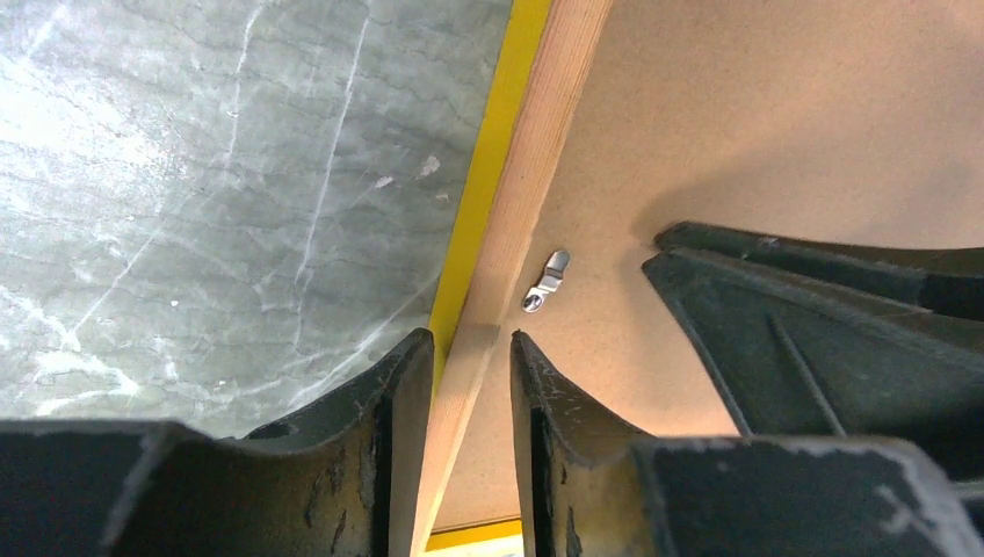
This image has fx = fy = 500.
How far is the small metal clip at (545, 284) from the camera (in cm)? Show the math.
Physical size ≈ 2.4 cm
Opposite edges: (528, 312), (567, 251)
Size in pixels = √((567 − 528)² + (312 − 251)²) = 72 px
Distance = focal length × physical size / size in pixels = 500 × 2.4 / 72 = 16.7 cm
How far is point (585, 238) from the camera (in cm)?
15.8
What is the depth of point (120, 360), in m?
0.135
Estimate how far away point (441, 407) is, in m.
0.172
